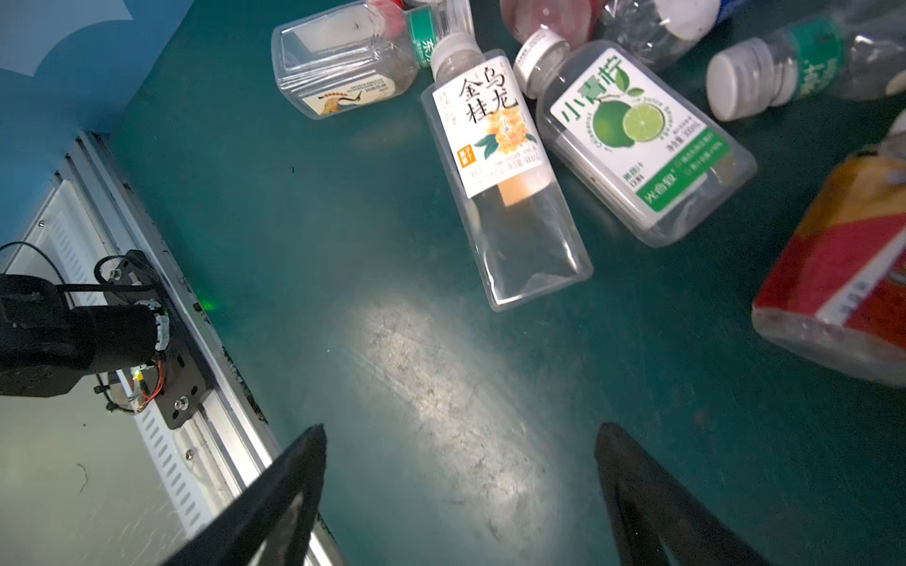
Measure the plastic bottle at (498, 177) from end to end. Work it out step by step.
True size ≈ 19.8 cm
Opposite edges: (445, 38), (544, 294)
Size in the image = √((544 − 445)² + (294 − 38)²) = 274 px
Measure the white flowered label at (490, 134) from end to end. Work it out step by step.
True size ≈ 8.1 cm
Opposite edges: (468, 71), (507, 179)
Size in the image = √((507 − 468)² + (179 − 71)²) = 115 px
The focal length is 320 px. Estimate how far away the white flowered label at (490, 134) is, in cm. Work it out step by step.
Depth = focal length × true size ÷ size in the image = 320 × 8.1 ÷ 115 = 22.5 cm
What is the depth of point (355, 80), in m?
0.261
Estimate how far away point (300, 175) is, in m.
0.324
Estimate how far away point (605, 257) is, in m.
0.234
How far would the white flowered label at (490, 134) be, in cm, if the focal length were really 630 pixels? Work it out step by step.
Depth = focal length × true size ÷ size in the image = 630 × 8.1 ÷ 115 = 44.4 cm
